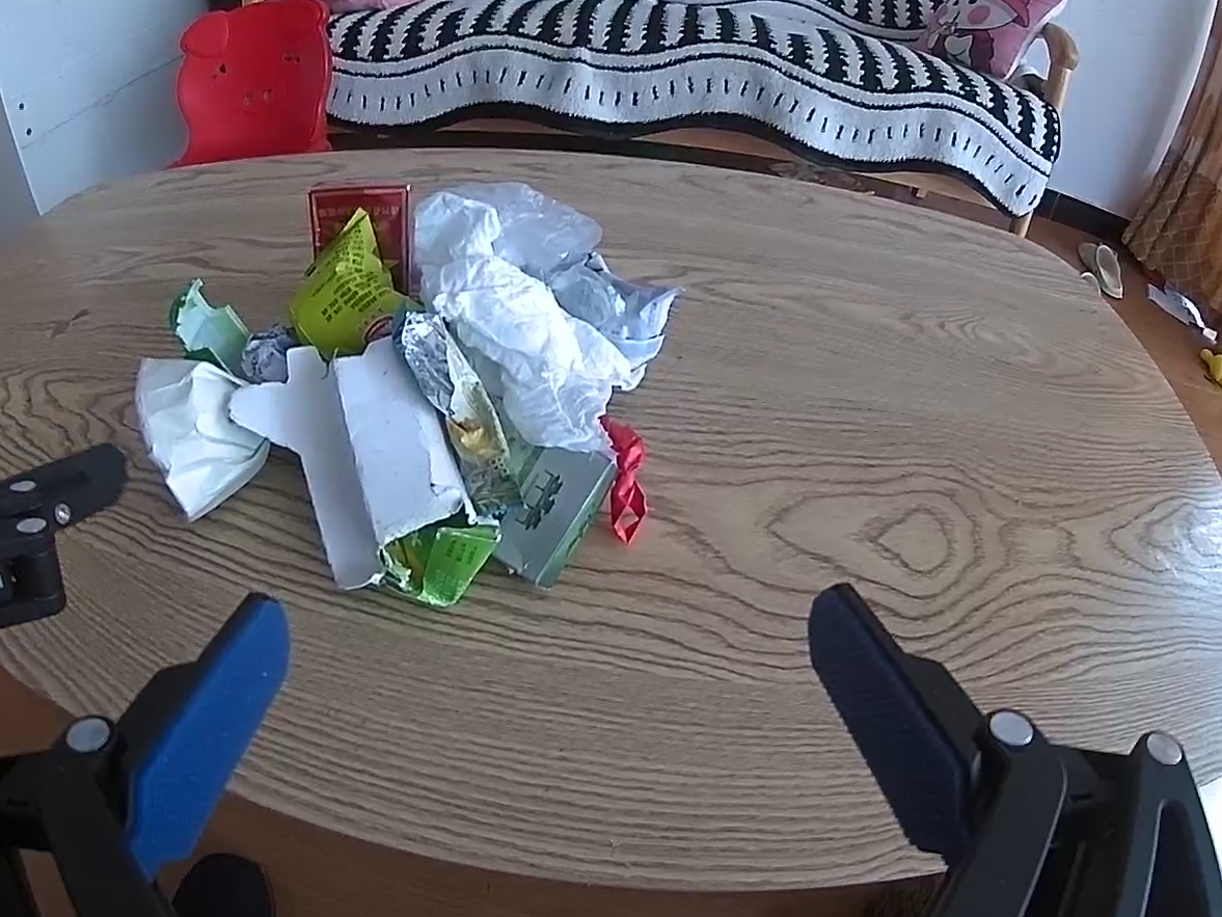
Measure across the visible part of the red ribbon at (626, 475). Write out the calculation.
Real size: about 5.0 cm
Edges: (622, 423), (633, 540)
Size in pixels = sqrt((633 - 622)^2 + (540 - 423)^2) = 118 px
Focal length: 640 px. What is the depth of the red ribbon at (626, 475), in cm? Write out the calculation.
Distance from the camera = focal length * real size / size in pixels = 640 * 5.0 / 118 = 27.1 cm
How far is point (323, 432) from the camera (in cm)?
26.1
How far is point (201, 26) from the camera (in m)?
0.930
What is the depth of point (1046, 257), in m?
0.460
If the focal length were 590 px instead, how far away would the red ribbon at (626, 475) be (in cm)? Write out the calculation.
Distance from the camera = focal length * real size / size in pixels = 590 * 5.0 / 118 = 25.0 cm
